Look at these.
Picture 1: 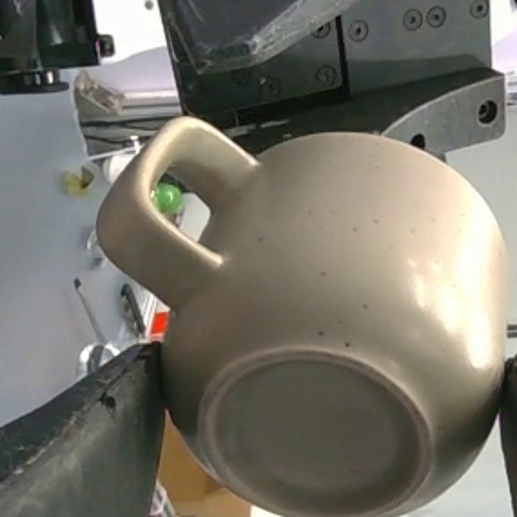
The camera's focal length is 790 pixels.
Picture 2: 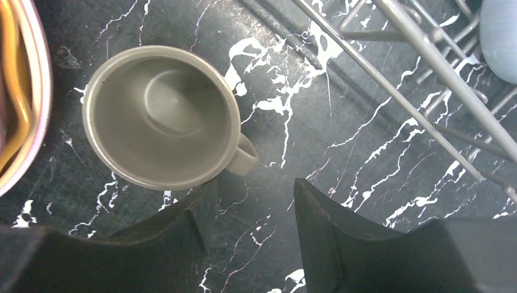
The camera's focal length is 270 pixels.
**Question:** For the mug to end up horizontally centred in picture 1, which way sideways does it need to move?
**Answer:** Left

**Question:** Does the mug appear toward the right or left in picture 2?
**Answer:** Left

